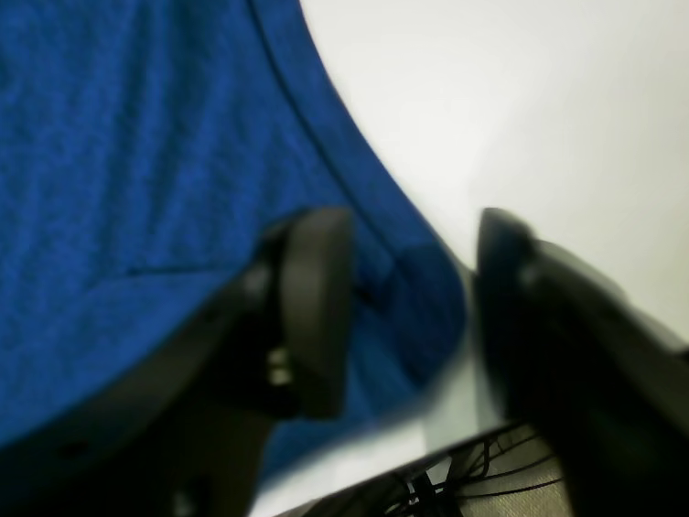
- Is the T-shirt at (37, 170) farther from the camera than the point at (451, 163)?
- yes
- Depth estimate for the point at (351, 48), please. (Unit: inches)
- 6.3 in
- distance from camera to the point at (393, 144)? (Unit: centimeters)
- 15.5 cm
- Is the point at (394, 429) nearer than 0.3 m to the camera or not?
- yes
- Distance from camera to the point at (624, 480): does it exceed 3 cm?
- yes
